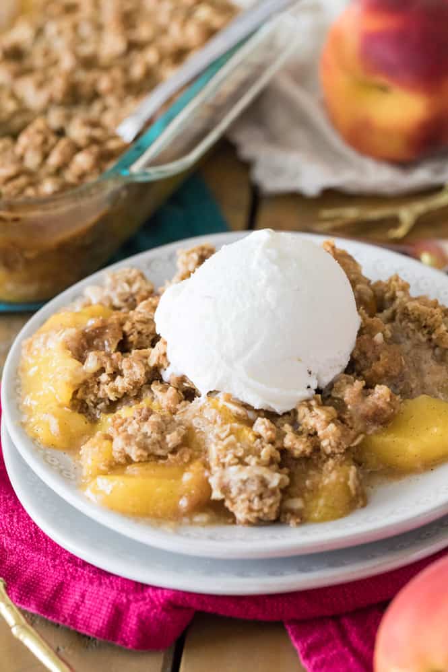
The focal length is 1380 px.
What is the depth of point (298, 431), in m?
0.428
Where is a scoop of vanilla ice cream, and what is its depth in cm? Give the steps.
Location: (262, 320)
Edge pixels: (163, 337), (355, 304)
Apparent size = √((355 − 163)² + (337 − 304)²) = 195 px
True size ≈ 6.2 cm
Depth = focal length × true size ÷ apparent size = 1380 × 6.2 ÷ 195 = 43.9 cm
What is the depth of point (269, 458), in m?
0.415
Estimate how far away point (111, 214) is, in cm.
57.0
